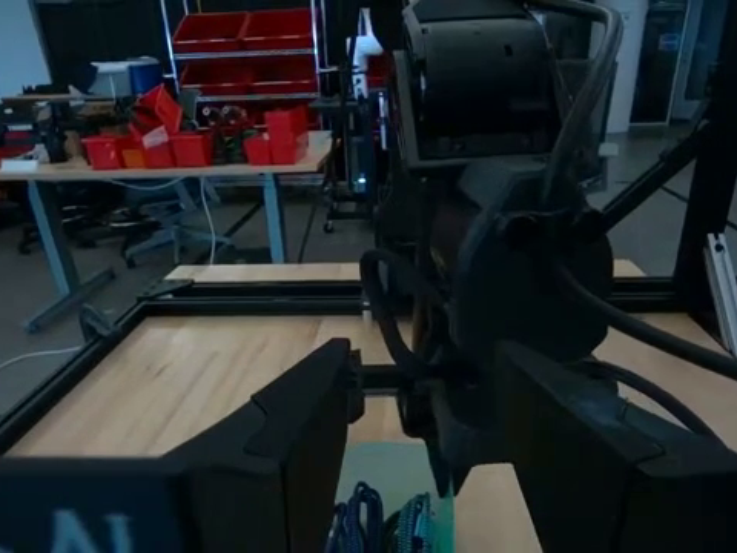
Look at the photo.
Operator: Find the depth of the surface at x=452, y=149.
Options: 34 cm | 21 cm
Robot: 21 cm
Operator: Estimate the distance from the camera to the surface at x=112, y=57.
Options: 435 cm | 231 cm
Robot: 435 cm
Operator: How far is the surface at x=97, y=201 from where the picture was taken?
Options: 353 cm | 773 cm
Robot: 353 cm
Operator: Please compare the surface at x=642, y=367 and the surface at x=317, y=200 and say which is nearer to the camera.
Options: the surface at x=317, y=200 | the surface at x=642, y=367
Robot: the surface at x=642, y=367
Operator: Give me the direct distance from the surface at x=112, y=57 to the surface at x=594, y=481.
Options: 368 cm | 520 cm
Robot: 520 cm
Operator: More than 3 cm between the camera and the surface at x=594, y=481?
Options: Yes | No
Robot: Yes
